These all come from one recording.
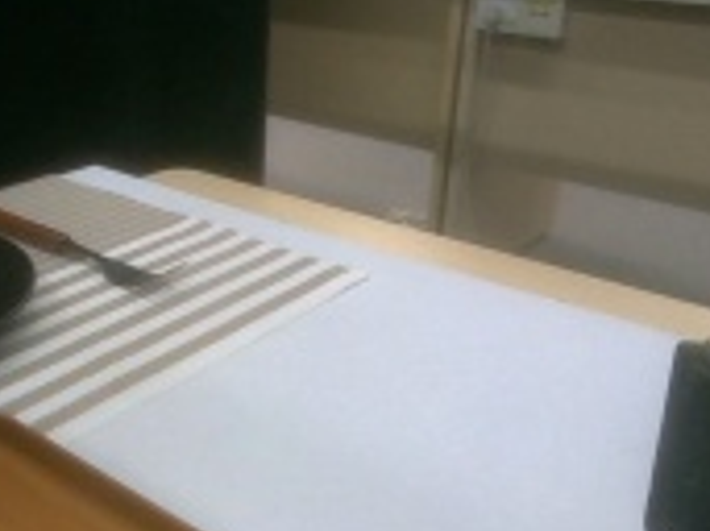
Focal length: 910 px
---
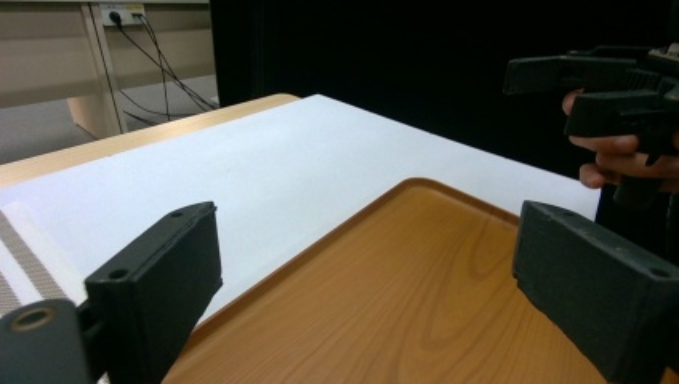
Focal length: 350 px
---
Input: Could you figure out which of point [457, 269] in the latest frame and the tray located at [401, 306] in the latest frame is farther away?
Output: Point [457, 269] in the latest frame.
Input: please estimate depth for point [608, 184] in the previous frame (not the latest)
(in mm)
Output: 1169 millimetres.
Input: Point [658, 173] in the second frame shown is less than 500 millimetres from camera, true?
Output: Yes.
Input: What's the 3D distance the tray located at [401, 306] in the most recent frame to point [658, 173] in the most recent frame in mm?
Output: 217 millimetres.
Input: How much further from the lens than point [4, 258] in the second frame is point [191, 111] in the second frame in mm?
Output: 1721 millimetres.
